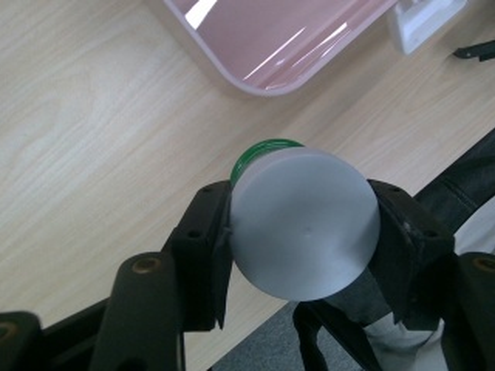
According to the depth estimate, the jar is 8.9 centimeters from the camera.
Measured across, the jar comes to 4.1 centimeters.
